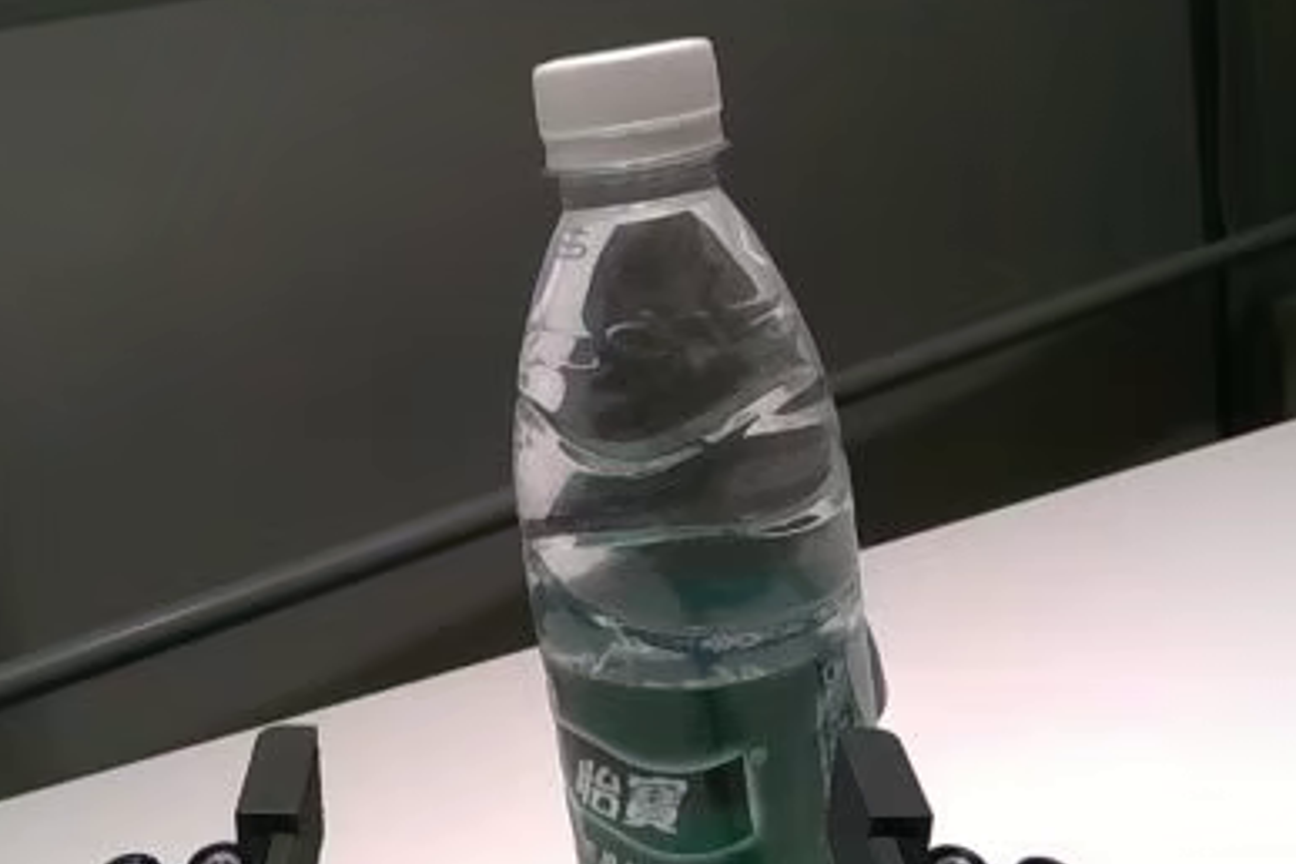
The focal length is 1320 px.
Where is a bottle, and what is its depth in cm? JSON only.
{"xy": [694, 644], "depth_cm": 22.3}
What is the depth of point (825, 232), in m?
1.034
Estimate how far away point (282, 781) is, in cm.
15.9
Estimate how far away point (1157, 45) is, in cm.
113.8
